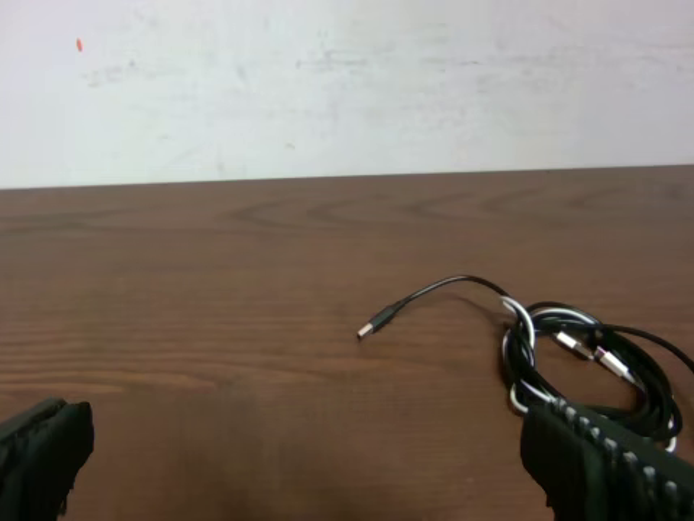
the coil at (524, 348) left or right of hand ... Right.
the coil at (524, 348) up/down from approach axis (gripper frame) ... 4.8in down.
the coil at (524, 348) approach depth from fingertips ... 7.5in.
